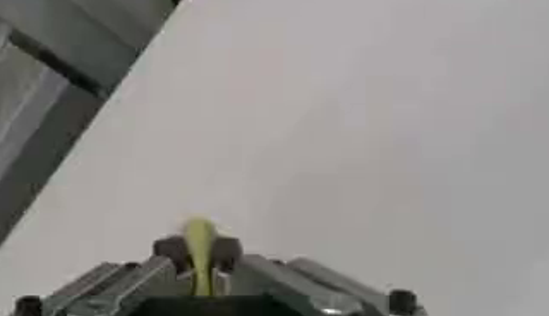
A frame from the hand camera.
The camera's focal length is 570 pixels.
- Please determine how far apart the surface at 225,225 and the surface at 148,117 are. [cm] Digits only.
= 13.1
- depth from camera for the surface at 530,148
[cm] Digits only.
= 17.2
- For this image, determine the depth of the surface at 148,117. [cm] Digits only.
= 35.5
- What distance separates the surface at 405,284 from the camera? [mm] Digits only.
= 179
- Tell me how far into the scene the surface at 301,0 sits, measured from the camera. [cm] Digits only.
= 29.2
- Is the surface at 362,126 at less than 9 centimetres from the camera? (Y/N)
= N
